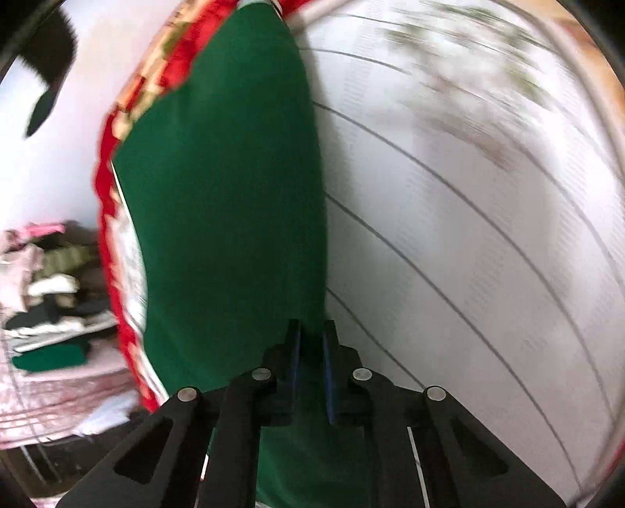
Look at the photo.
**Question:** Give me the range from the camera to pixel (x=122, y=281). (Unit: inches)
**Answer:** Around 14.2 inches.

**Question:** does pixel (x=235, y=395) sit further than 4 inches away from the lens
Return a boolean.
**Answer:** false

**Question:** camera to pixel (x=222, y=218) longer than camera to pixel (x=339, y=378)? Return a boolean.
**Answer:** true

